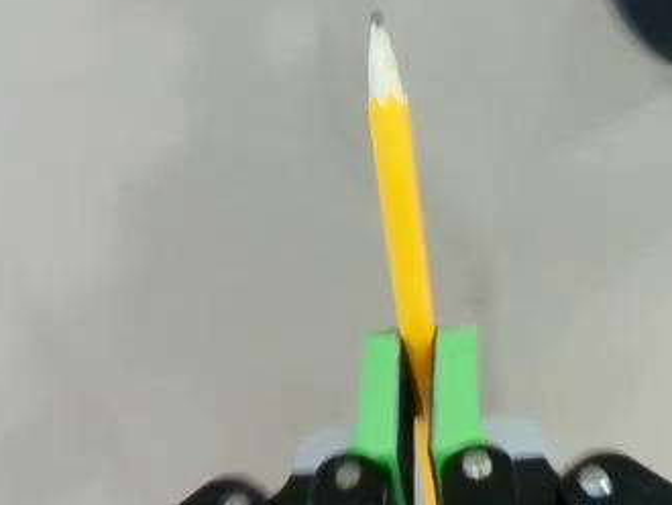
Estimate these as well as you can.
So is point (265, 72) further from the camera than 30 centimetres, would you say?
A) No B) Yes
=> A
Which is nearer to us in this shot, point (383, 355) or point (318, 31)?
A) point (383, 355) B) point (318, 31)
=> A
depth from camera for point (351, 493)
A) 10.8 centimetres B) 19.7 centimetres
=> A
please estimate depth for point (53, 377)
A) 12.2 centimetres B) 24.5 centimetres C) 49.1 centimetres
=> B
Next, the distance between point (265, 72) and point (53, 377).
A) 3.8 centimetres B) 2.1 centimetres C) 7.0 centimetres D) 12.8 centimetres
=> D
